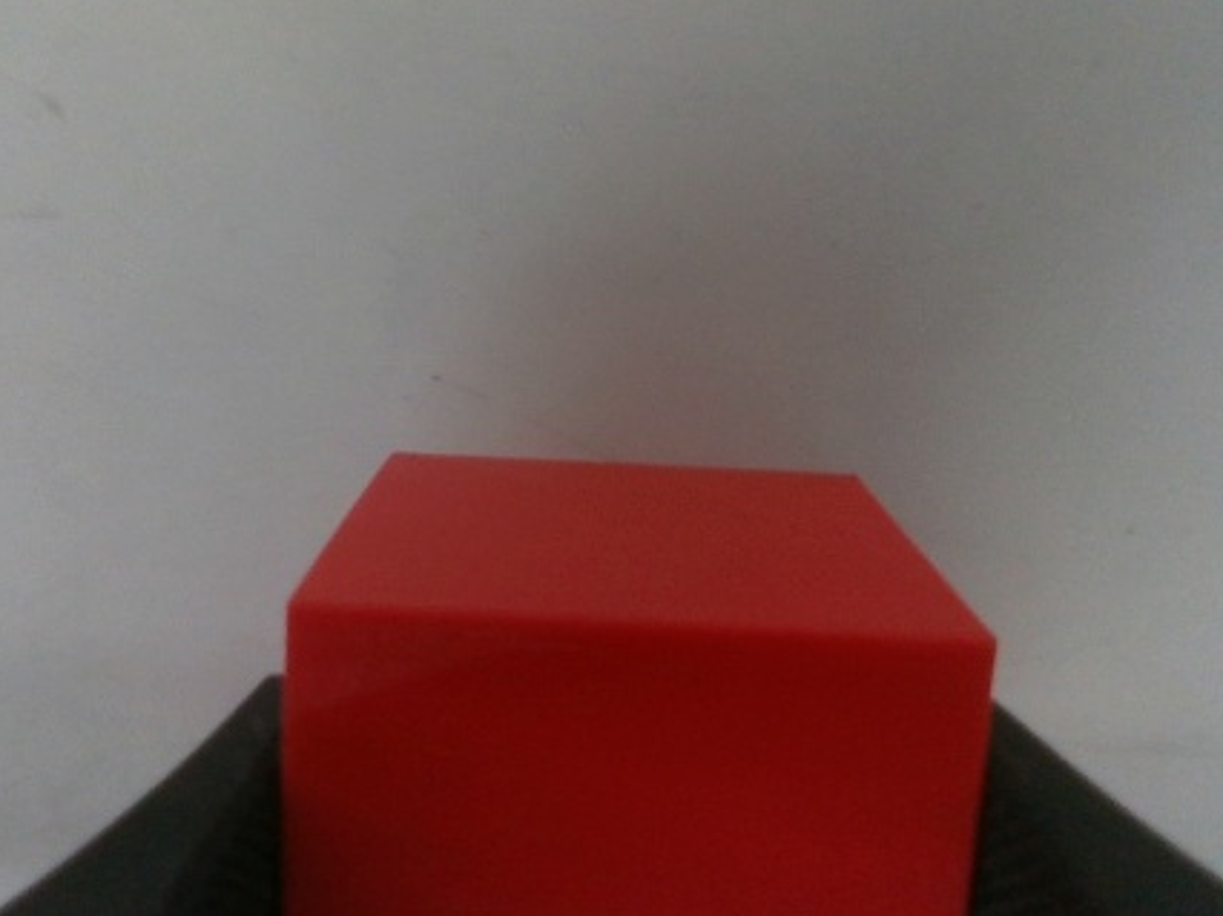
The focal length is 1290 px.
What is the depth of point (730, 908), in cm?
9.3
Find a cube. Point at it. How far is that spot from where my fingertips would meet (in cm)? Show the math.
Where the fingertips would meet: pixel (597, 787), depth ≈ 11.9 cm
Cube: pixel (635, 690), depth ≈ 9.1 cm
Forward = object depth - fingertip depth = 9.1 - 11.9 = -2.8 cm
Right of the fingertips ≈ 0.1 cm
Down from the fingertips ≈ -1.4 cm
Straight-line distance = sqrt(forward^2 + right^2 + down^2) = sqrt((-2.8)^2 + 0.1^2 + (-1.4)^2) = 3.1 cm
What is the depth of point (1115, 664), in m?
0.153
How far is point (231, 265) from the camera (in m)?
0.151
